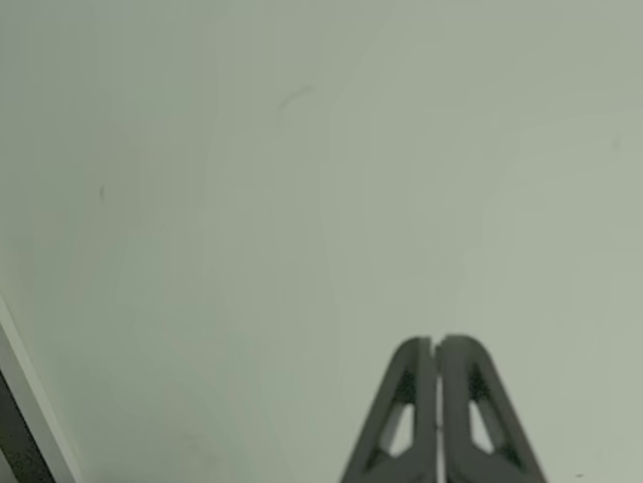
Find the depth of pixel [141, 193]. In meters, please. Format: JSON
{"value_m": 0.628}
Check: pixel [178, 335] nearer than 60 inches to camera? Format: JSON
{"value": true}
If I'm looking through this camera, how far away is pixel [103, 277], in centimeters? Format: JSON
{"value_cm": 67.5}
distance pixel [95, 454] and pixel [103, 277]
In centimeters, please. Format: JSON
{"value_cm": 22.8}
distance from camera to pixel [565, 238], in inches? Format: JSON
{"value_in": 22.8}
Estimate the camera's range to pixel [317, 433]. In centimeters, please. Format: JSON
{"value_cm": 72.1}
